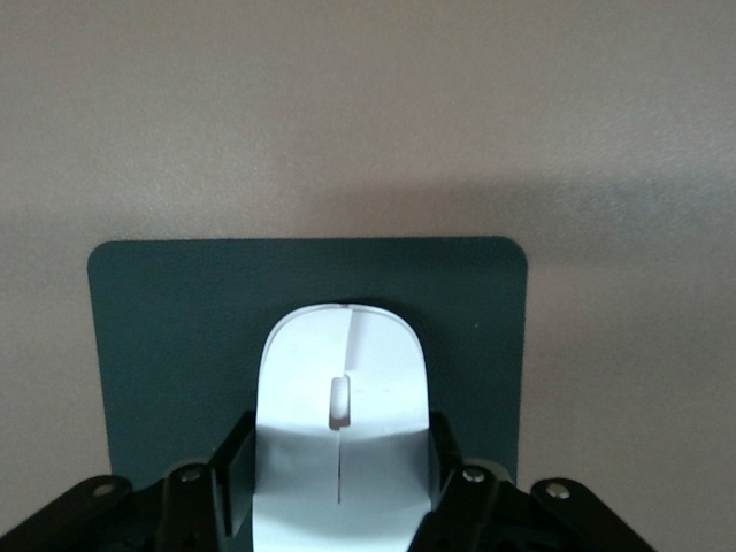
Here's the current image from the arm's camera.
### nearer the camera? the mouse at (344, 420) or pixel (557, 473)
The mouse at (344, 420)

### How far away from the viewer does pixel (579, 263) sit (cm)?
16.2 centimetres

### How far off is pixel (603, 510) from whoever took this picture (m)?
0.100 metres

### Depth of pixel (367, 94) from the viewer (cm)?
15.4 centimetres

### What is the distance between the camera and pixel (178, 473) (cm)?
11.6 centimetres

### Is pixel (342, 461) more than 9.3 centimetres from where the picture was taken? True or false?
True

